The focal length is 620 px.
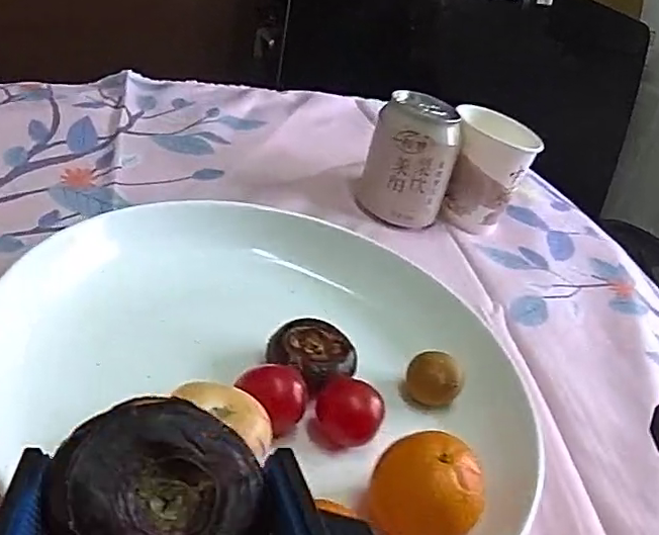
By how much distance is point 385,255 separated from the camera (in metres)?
0.364

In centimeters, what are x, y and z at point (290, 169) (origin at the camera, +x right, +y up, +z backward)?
(-3.0, 7.8, -49.6)

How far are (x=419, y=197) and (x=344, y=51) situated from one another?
2.506 ft

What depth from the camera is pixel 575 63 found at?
4.370 ft

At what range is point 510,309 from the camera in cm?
41.1

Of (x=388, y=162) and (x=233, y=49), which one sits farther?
(x=233, y=49)

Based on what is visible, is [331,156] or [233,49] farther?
[233,49]

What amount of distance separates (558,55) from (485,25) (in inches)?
8.87

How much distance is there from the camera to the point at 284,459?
112 millimetres

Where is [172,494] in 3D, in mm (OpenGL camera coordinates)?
(-26, -40, -101)

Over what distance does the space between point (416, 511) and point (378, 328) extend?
0.458ft

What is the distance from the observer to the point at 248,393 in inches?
9.82

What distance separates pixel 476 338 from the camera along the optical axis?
0.328 metres

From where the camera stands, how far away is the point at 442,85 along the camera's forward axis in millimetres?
1238

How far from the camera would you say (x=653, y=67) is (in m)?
1.461

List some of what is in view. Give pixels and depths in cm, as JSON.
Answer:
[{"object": "dark purple fruit", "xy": [156, 518], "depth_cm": 9.8}, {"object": "white plate", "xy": [166, 295], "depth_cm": 31.3}]

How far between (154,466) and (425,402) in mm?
216

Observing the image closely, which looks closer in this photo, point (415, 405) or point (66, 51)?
point (415, 405)
